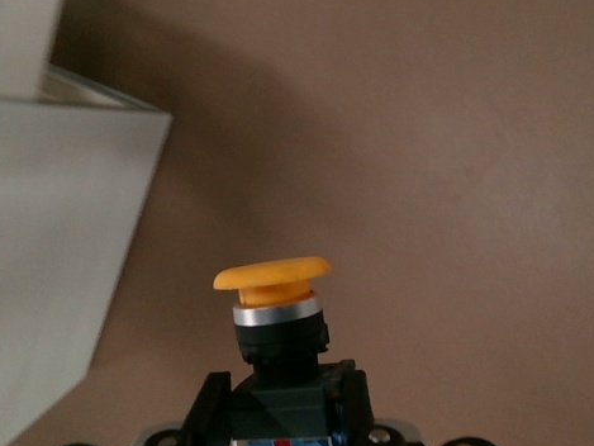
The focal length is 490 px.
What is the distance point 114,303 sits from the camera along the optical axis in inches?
23.86

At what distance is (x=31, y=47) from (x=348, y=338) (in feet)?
1.376

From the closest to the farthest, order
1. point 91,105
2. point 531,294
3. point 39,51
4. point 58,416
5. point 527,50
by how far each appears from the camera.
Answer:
point 39,51 → point 91,105 → point 527,50 → point 531,294 → point 58,416

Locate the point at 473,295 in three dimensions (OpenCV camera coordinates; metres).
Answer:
(0.195, 0.081, 0.535)

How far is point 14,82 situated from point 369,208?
1.136 feet

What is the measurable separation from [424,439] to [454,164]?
0.325m

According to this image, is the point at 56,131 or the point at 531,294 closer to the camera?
the point at 56,131

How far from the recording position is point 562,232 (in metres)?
0.506

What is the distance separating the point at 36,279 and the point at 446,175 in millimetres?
400

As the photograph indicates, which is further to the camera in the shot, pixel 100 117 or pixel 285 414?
pixel 100 117

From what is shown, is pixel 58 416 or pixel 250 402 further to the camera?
pixel 58 416

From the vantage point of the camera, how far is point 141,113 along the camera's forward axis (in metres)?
0.470

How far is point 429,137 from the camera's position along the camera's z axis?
1.675ft

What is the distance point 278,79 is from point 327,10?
0.086m

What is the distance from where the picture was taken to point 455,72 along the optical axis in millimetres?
494

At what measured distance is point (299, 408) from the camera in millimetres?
142

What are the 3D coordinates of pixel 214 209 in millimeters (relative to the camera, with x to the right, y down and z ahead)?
(-93, -15, 563)

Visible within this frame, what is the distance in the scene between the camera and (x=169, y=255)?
1.912 feet

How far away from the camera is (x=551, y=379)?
53.8cm

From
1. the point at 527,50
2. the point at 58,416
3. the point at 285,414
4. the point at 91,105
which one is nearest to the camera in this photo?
the point at 285,414

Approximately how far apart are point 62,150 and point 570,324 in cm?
52.6

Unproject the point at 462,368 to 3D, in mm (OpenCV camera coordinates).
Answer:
(190, 166, 552)

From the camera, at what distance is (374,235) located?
0.540 m
